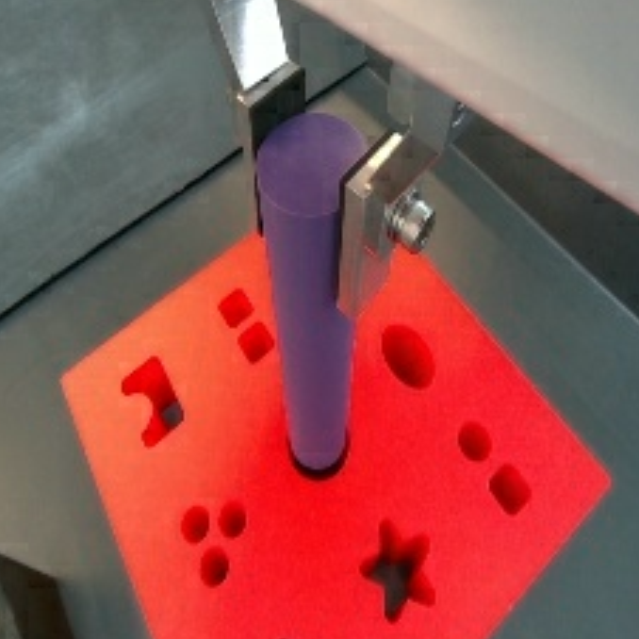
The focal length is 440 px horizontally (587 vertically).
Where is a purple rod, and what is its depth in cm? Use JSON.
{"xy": [303, 165], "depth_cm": 12.3}
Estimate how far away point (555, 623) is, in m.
0.252
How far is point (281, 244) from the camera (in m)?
0.128
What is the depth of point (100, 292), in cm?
36.0
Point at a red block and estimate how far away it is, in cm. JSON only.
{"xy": [459, 476], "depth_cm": 23.9}
